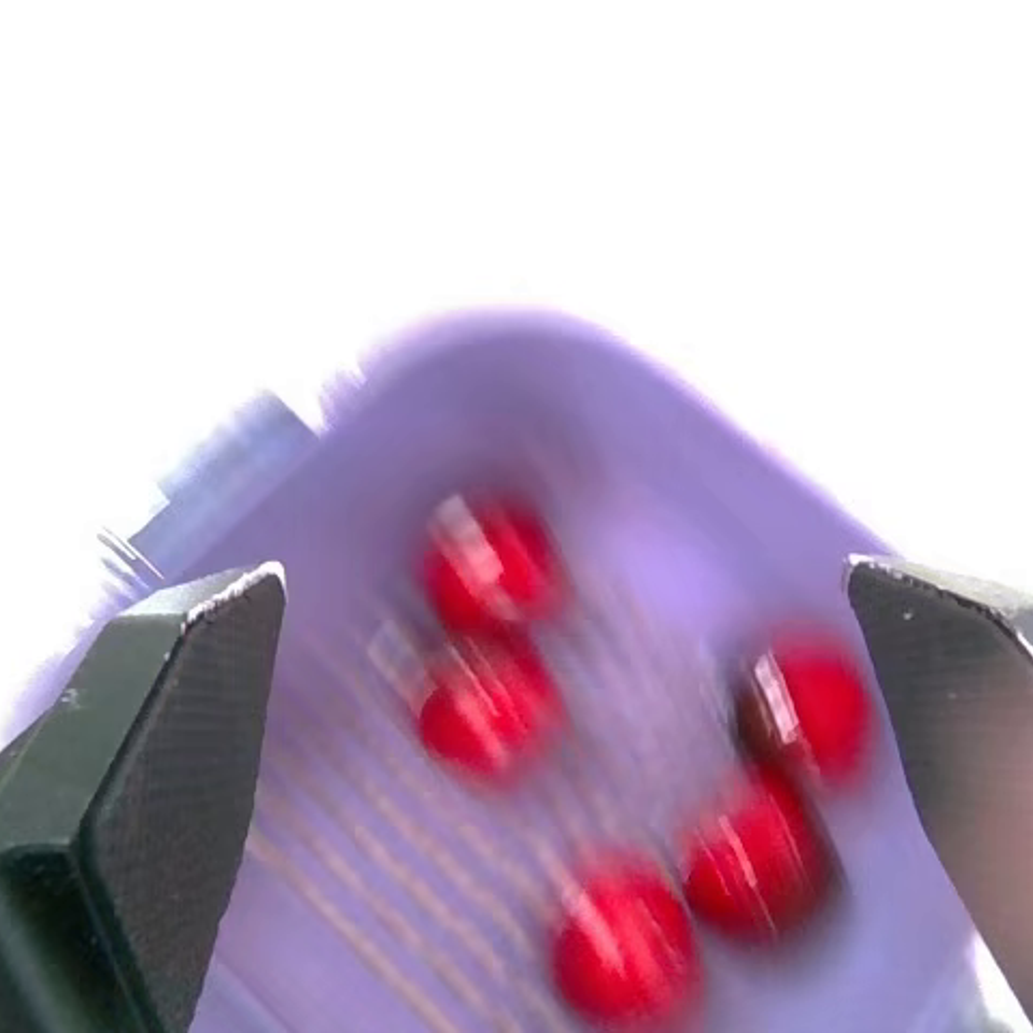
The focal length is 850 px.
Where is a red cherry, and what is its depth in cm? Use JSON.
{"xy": [625, 952], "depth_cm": 17.0}
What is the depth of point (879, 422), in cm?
24.1
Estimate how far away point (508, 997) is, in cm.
17.6
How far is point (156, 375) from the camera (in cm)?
23.5
